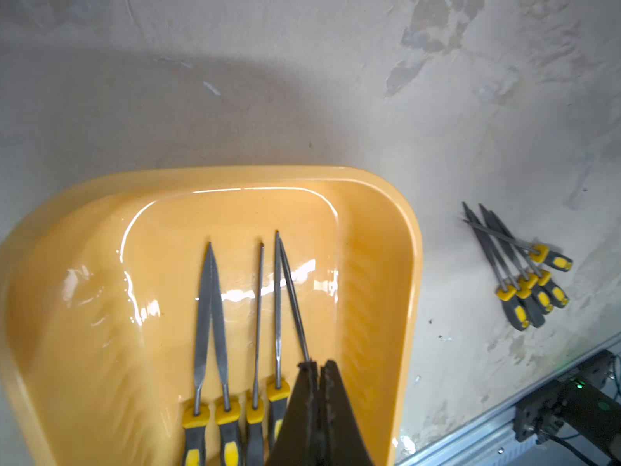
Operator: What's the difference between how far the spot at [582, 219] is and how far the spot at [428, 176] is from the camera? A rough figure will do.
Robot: about 8cm
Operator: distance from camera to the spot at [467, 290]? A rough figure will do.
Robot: about 25cm
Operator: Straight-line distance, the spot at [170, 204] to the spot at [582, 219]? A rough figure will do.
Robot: about 41cm
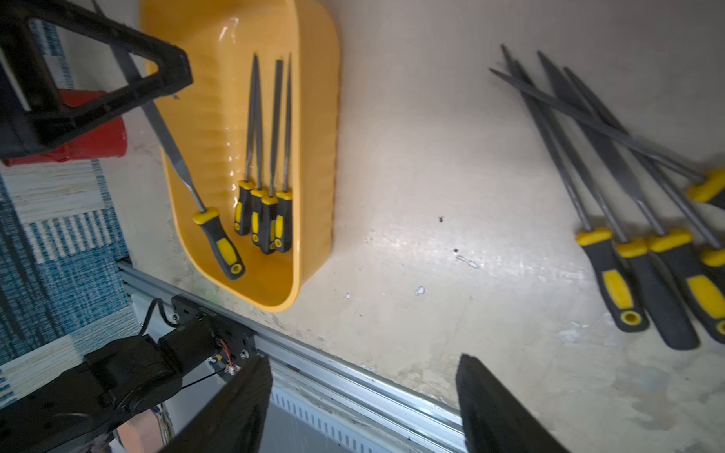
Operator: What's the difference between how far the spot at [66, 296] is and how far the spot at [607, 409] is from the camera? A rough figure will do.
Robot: about 33cm
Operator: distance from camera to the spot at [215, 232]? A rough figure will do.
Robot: about 22cm
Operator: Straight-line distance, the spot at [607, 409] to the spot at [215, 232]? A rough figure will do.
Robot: about 32cm
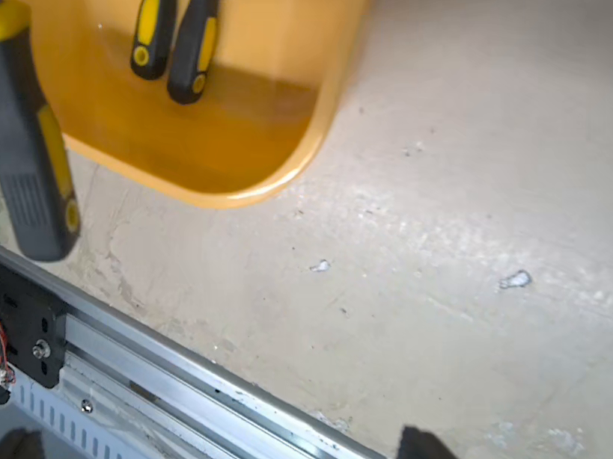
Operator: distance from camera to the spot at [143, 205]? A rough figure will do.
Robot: about 28cm
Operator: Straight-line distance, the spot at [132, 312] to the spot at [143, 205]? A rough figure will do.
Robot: about 7cm
